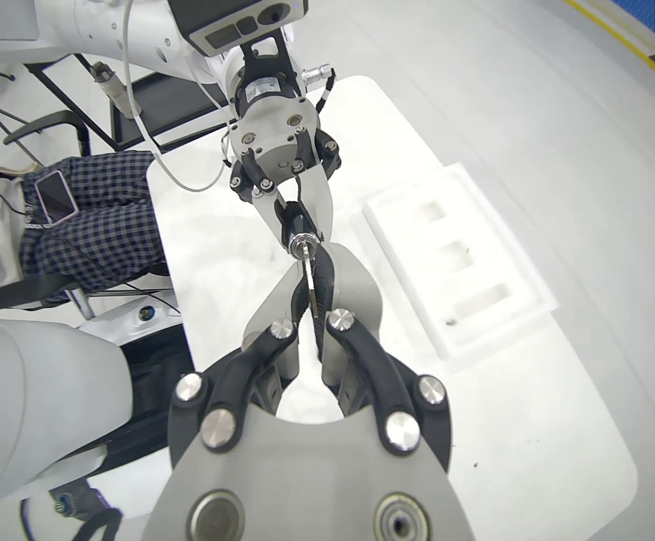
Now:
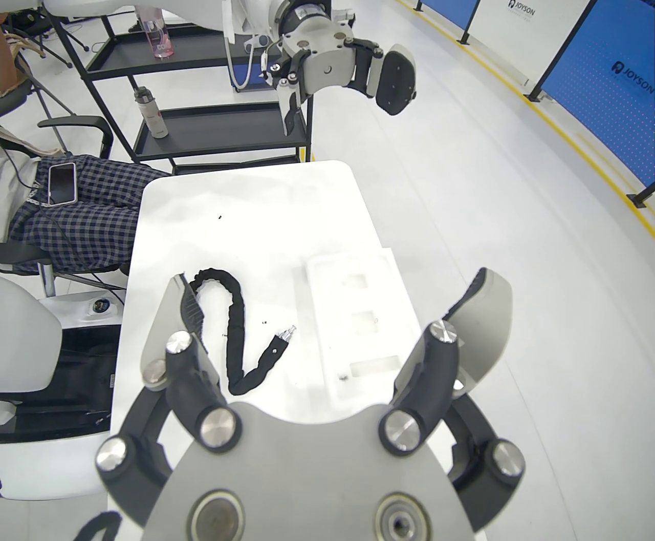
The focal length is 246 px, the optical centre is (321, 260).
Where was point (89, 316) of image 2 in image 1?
[139, 326]
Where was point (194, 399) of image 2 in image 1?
on the gripper
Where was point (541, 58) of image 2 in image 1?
out of view
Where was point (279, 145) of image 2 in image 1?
hidden
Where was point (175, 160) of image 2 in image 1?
[157, 139]
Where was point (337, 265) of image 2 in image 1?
[403, 199]
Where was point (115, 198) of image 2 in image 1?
[117, 196]
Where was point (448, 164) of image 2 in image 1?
[455, 61]
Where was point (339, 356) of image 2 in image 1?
[439, 300]
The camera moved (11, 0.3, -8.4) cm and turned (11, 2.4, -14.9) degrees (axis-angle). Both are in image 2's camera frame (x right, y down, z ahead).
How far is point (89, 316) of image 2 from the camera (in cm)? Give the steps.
In image 1: (139, 326)
Lens distortion: too large to triangulate
Depth ≈ 72.8 cm
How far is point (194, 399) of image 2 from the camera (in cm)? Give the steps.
In image 1: it moves with the camera, so can't triangulate
Depth ≈ 6.7 cm
